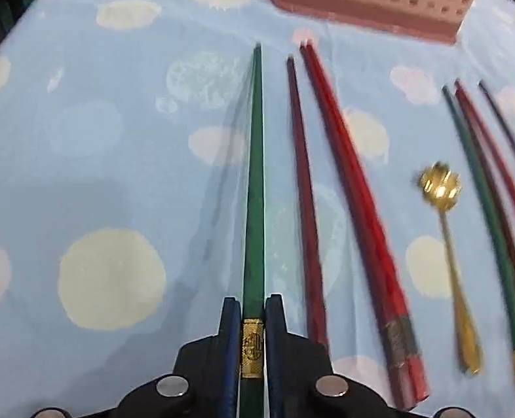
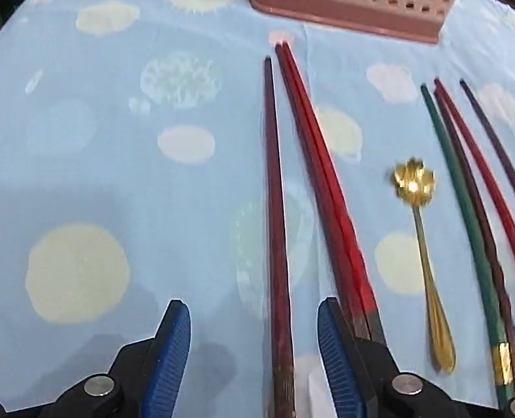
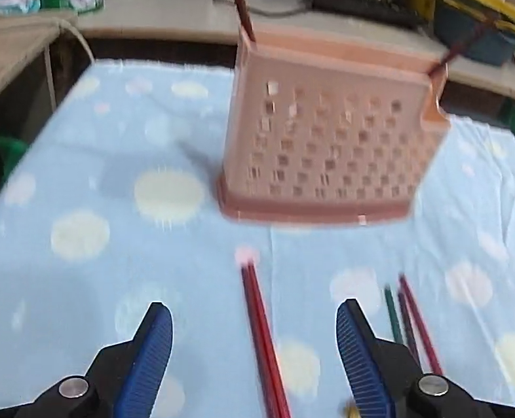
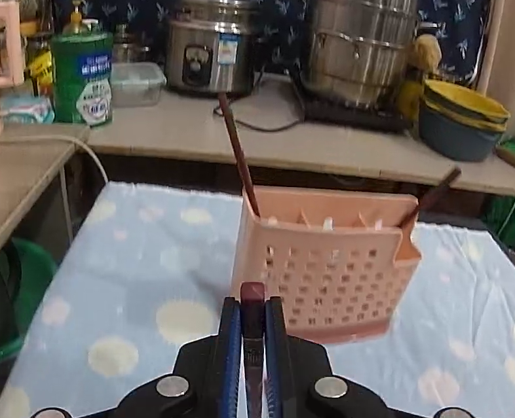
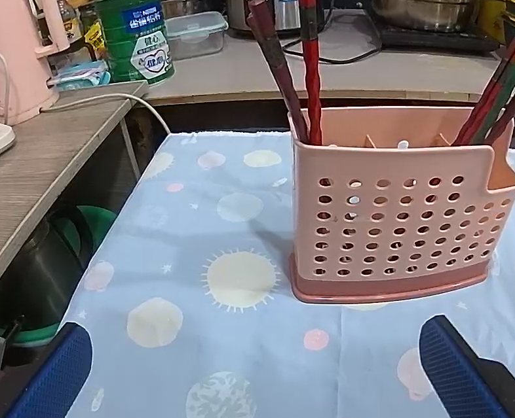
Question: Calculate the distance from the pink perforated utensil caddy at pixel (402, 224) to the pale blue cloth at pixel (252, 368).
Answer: 0.153 metres

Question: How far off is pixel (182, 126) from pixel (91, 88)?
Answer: 0.193 metres

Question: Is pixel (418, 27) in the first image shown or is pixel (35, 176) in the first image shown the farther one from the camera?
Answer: pixel (418, 27) in the first image shown

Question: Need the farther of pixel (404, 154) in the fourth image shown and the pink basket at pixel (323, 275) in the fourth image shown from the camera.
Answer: pixel (404, 154) in the fourth image shown

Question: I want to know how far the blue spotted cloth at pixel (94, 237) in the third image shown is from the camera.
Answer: 0.296 metres

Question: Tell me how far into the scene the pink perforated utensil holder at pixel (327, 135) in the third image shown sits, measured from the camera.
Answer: 0.287 metres

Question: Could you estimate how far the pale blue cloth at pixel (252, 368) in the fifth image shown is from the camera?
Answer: 0.285 metres

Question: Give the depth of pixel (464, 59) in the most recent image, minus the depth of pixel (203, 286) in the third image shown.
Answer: 0.457 metres

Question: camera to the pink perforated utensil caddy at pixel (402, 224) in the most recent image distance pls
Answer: 0.277 metres

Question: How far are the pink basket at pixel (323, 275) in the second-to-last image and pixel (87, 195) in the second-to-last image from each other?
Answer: 0.684 metres

